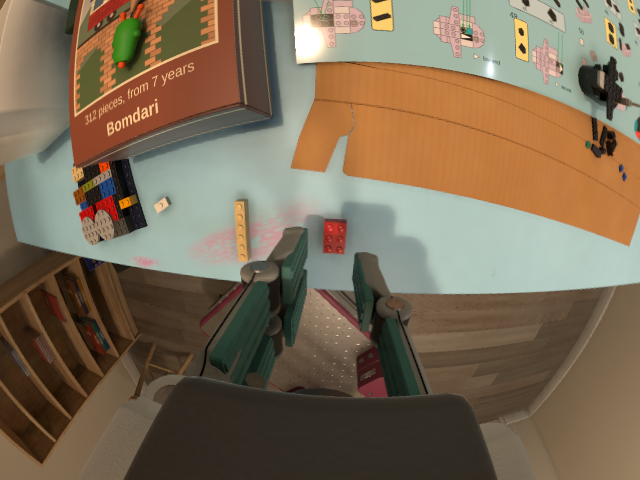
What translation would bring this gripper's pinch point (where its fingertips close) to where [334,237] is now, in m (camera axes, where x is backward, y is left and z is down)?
(-0.048, -0.005, -0.023)

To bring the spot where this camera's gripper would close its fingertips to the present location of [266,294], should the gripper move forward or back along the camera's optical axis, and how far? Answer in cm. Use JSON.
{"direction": "back", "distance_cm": 4.7}

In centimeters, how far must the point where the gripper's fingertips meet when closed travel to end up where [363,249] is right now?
6.8

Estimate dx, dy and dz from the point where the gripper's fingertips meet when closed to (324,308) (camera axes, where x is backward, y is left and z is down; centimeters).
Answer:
(-68.5, -1.0, 20.6)

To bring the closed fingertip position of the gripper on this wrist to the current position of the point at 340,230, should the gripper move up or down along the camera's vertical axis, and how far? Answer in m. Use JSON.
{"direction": "up", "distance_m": 0.028}

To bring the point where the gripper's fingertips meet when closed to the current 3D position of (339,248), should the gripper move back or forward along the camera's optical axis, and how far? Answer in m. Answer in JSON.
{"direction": "forward", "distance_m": 0.049}

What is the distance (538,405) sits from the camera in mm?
1351

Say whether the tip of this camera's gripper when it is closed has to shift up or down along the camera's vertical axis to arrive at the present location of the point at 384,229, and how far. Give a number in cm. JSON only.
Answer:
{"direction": "up", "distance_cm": 2.9}

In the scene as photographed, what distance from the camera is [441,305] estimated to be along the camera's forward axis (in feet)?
3.495

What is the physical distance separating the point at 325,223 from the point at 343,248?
0.90 inches

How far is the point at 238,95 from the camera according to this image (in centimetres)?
9.7

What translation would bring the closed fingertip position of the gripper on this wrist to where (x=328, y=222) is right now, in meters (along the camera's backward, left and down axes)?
(-0.044, -0.001, -0.033)

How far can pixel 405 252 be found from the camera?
0.190m

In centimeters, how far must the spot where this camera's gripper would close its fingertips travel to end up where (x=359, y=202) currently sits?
7.1

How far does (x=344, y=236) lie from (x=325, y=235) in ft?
0.044

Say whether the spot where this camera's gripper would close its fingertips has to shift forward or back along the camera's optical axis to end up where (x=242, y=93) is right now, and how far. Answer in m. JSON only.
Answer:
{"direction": "back", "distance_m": 0.030}

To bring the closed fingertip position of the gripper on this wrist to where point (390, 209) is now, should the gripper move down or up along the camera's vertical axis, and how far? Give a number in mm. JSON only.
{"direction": "up", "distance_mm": 43}

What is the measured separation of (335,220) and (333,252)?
23 mm

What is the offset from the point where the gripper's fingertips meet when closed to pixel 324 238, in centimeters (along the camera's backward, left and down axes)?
(-4.9, 0.2, -2.2)

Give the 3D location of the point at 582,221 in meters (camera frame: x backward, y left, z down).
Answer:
(-0.162, -0.277, -0.020)
